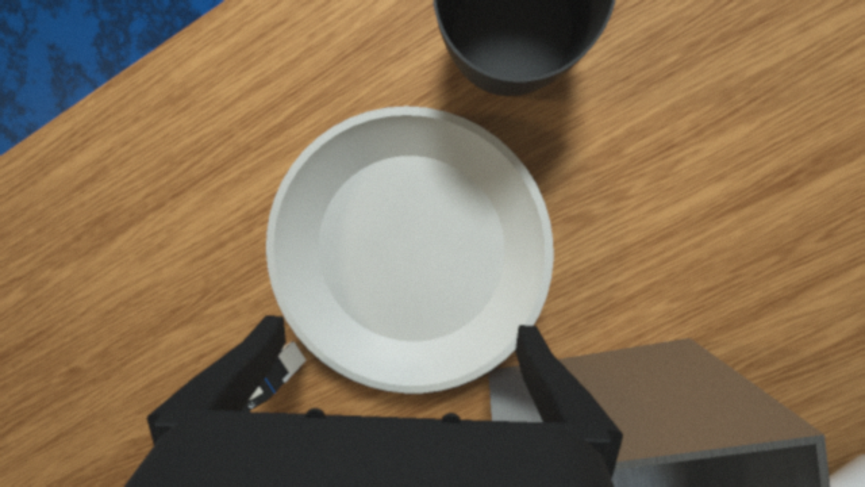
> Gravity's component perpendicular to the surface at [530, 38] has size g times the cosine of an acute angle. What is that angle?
0 deg
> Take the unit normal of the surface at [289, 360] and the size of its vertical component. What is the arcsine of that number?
0 deg
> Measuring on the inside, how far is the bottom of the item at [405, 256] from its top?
2cm
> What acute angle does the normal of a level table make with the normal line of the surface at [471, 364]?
41 deg
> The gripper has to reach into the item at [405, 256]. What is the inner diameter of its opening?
17cm
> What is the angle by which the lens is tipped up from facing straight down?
9 deg
